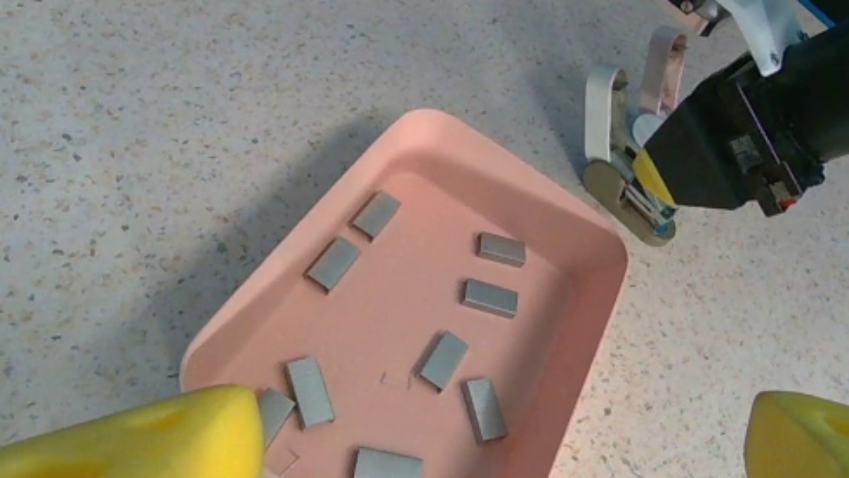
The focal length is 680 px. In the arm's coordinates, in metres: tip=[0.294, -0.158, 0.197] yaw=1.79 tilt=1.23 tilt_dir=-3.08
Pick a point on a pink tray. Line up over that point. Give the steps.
Pink tray: pixel (584, 318)
Going straight down, the gripper lands: below the image
Gap right in the image ≈ 0.112 m
Gap up in the image ≈ 0.128 m
Image right, in the arm's axes = (cos(yaw), sin(yaw)) = (cos(1.79), sin(1.79)) = (-0.217, 0.976)
Image up, in the arm's axes = (-sin(yaw), cos(yaw)) = (-0.976, -0.217)
Move = gap right × image right + gap up × image up = 0.112 × (-0.217, 0.976) + 0.128 × (-0.976, -0.217) = (-0.149, 0.082) m
Goal = tip + move = (0.294, -0.158) + (-0.149, 0.082) = (0.145, -0.076) m
Distance to move = √((-0.149)² + 0.082²) = 0.170 m
Already lined up (within 0.02 m)? 0.170 ≥ 0.02, so no
